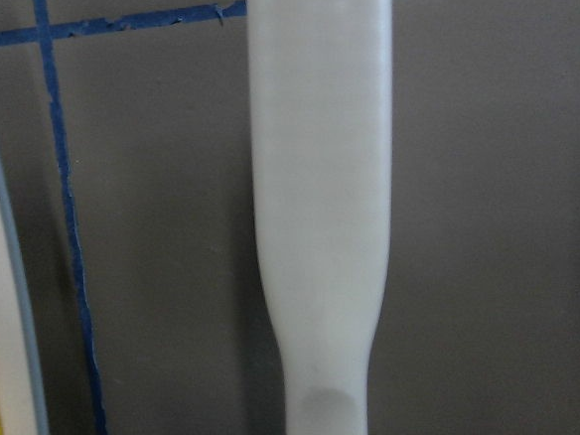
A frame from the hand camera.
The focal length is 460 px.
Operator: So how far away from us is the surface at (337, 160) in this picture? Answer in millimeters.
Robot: Around 110 mm.
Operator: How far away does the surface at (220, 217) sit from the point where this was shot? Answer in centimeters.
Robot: The surface at (220, 217) sits about 33.6 cm away.
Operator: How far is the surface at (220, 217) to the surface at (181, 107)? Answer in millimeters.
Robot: I'd say 83 mm.
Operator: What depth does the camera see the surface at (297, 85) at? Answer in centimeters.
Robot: That's 11.0 cm.
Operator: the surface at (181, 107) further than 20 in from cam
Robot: No
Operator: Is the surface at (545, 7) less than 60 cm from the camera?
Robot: Yes
